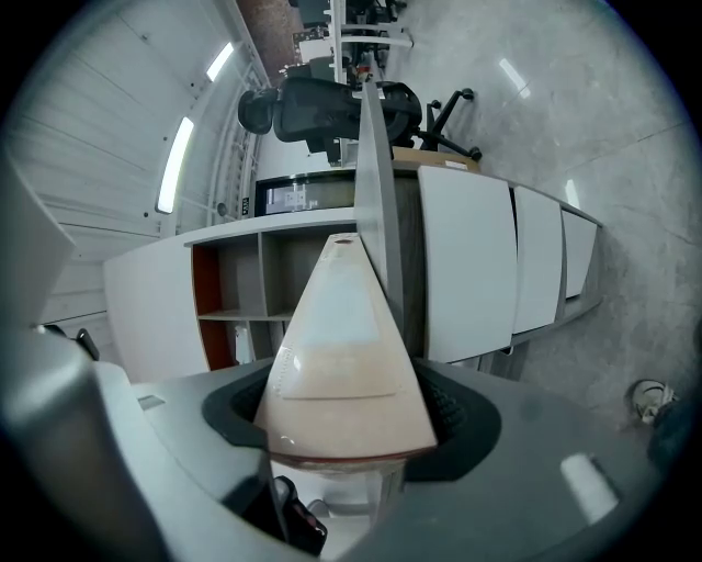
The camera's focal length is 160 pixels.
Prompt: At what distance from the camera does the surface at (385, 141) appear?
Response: Judging by eye, the surface at (385, 141) is 0.10 m from the camera.

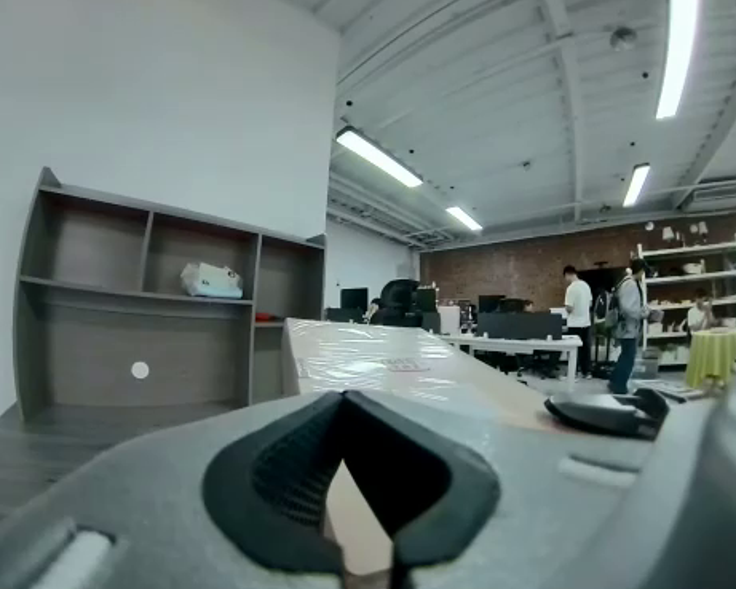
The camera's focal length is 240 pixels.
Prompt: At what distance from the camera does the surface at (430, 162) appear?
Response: Judging by eye, the surface at (430, 162) is 2.75 m from the camera.

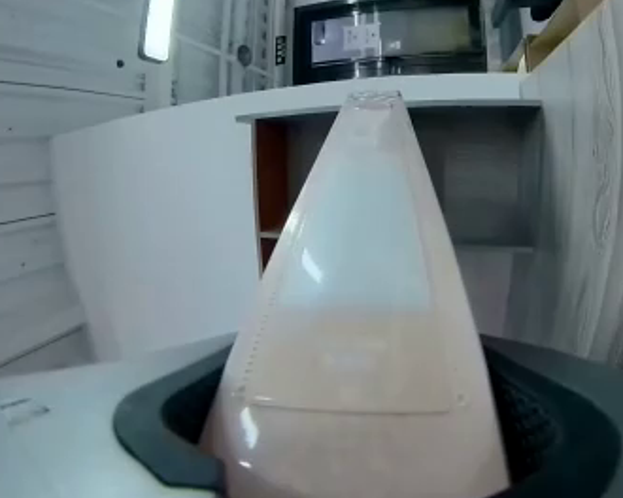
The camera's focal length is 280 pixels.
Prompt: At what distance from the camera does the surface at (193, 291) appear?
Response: Judging by eye, the surface at (193, 291) is 0.97 m from the camera.

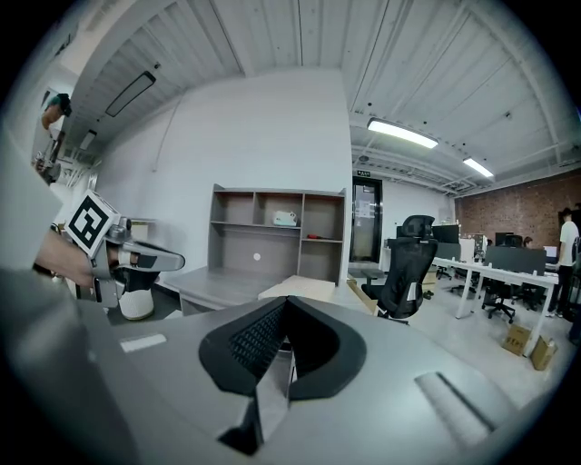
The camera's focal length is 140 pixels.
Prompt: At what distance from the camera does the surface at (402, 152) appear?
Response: Judging by eye, the surface at (402, 152) is 2.09 m from the camera.

